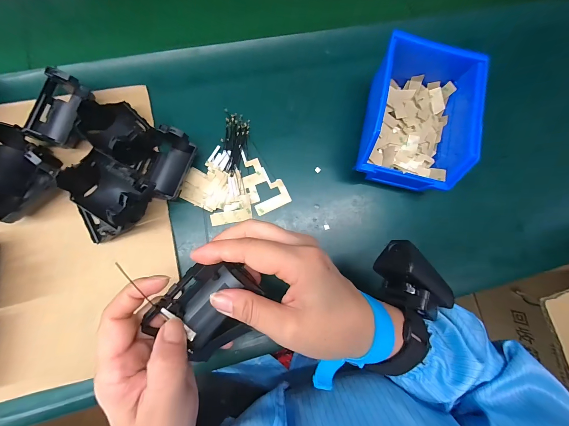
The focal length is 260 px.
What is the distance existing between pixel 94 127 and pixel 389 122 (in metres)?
0.329

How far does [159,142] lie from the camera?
288 millimetres

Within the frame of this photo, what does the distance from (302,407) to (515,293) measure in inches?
16.84

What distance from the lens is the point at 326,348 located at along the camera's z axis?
0.491ft

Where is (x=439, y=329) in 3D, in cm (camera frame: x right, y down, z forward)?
(12.9, 9.7, 21.3)

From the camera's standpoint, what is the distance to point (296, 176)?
0.307 meters

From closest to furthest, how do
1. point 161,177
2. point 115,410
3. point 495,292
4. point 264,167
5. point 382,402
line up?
point 115,410 → point 382,402 → point 161,177 → point 264,167 → point 495,292

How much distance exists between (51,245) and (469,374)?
1.295 ft

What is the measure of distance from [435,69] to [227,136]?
251mm

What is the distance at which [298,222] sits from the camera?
0.297 metres

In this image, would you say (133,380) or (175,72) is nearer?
(133,380)

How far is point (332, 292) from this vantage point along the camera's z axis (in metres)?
0.153

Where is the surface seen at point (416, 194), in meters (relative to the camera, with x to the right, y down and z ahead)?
(0.165, -0.023, 0.321)

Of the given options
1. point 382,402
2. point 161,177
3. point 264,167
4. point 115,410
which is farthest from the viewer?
point 264,167

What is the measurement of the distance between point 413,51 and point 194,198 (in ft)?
0.946

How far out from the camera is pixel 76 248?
10.77 inches

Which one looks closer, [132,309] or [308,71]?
[132,309]

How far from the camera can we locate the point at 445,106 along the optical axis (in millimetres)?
309

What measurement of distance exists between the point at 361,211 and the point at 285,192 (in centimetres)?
9.5

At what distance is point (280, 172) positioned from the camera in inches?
11.99

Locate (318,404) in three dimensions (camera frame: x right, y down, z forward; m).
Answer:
(0.028, 0.157, 0.209)

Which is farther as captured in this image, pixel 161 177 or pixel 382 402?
pixel 161 177

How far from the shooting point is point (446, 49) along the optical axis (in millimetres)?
271
